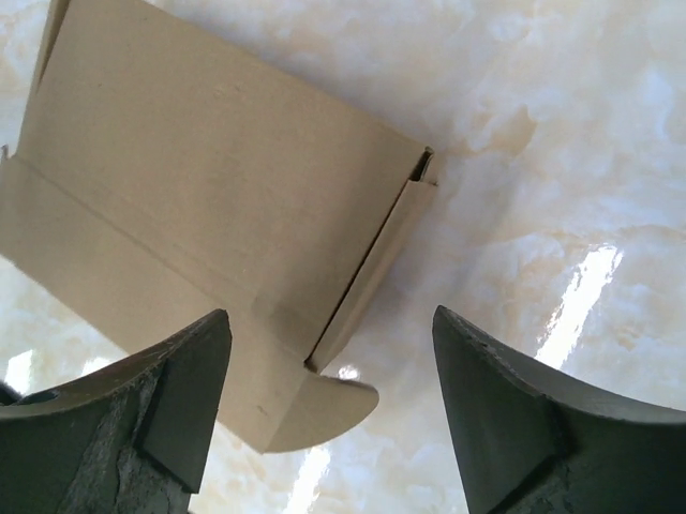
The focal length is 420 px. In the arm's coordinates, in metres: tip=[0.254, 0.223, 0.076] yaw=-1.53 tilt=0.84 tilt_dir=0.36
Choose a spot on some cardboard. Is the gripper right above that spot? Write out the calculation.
Cardboard: at (182, 182)
Where the gripper would land: (340, 312)
Offset right in the image ≈ -0.067 m
Offset up in the image ≈ 0.049 m
Image right, in the arm's axes = (cos(yaw), sin(yaw)) = (cos(-1.53), sin(-1.53)) = (0.041, -0.999)
Image up, in the arm's axes = (-sin(yaw), cos(yaw)) = (0.999, 0.041)
Move = offset right × image right + offset up × image up = -0.067 × (0.041, -0.999) + 0.049 × (0.999, 0.041) = (0.046, 0.069) m
Goal = tip + move = (0.254, 0.223) + (0.046, 0.069) = (0.300, 0.292) m
Distance to move = √(0.046² + 0.069²) = 0.083 m
Lined up (within 0.02 m)? 0.083 ≥ 0.02, so no
